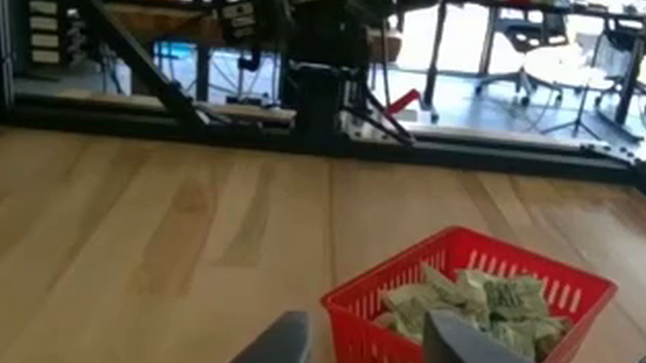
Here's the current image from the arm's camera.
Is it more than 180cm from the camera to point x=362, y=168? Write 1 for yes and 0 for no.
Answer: 0
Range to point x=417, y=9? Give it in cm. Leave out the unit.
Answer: 55.9
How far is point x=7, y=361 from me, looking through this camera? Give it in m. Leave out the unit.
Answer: 0.356
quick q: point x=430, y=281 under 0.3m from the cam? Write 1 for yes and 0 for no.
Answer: 0
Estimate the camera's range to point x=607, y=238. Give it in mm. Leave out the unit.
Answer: 611
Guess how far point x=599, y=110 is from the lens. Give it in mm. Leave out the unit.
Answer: 4305
